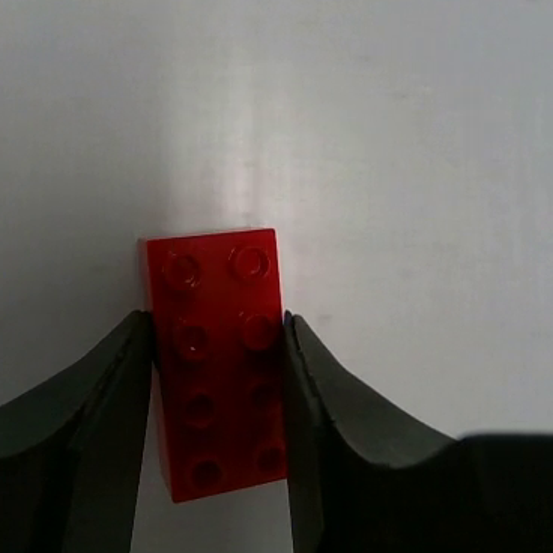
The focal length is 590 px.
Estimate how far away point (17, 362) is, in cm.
15.5
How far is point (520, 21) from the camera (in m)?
0.17
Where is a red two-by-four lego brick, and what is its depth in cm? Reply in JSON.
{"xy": [211, 269], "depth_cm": 13.9}
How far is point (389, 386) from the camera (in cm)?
17.0
